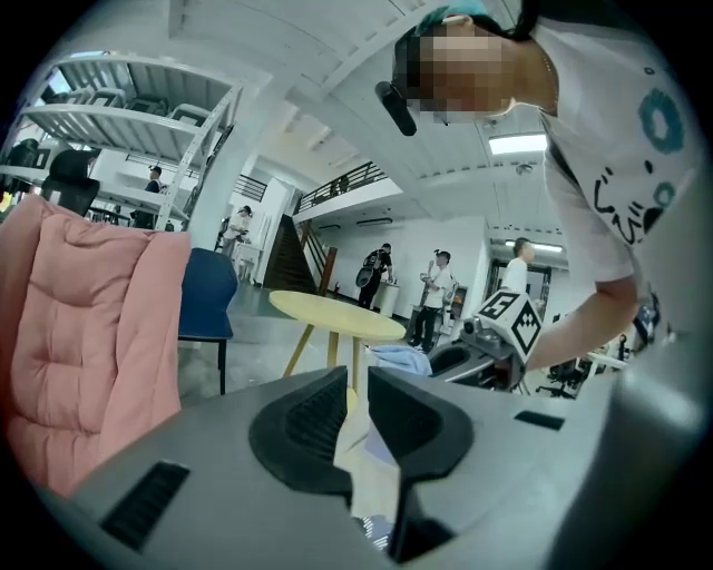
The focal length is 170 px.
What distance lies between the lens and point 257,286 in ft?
10.053

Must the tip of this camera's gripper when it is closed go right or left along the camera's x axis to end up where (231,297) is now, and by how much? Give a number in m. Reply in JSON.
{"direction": "left", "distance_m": 0.864}

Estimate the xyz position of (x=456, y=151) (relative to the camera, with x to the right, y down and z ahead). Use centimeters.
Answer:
(137.6, -181.7, 173.3)

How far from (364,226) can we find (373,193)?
1.566 meters

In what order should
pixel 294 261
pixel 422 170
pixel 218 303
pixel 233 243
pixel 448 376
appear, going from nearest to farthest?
pixel 448 376 → pixel 218 303 → pixel 422 170 → pixel 233 243 → pixel 294 261

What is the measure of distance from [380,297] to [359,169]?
3500 mm

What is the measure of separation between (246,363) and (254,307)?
0.761m

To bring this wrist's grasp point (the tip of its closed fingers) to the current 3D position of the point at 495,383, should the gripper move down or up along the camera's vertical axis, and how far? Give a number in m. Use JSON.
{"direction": "down", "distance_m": 0.081}

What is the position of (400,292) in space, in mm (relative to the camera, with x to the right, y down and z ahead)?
(1063, 151, 3836)

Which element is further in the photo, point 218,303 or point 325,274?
point 325,274

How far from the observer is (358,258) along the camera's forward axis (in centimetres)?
488.0

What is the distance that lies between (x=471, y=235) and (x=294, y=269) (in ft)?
13.802

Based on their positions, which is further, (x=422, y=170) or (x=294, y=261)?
(x=294, y=261)

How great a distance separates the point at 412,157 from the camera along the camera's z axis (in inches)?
83.32

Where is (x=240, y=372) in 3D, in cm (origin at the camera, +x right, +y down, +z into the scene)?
(-84.4, 64.2, 103.3)

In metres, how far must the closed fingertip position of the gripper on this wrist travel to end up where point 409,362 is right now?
0.116

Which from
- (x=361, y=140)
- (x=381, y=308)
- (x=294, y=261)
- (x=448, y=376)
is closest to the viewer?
(x=448, y=376)

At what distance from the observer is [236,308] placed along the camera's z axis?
1.530 metres

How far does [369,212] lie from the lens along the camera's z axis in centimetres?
433.3

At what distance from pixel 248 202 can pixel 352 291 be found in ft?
16.762

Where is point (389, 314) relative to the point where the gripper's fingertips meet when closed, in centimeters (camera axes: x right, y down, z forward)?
(77.1, 59.2, 360.5)

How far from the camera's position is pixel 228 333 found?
0.771 metres

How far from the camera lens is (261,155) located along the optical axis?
506.8 centimetres

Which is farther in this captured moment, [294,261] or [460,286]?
[294,261]

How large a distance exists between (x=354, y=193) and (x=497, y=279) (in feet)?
15.905

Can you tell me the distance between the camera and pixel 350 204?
3862 mm

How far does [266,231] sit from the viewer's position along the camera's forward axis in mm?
3300
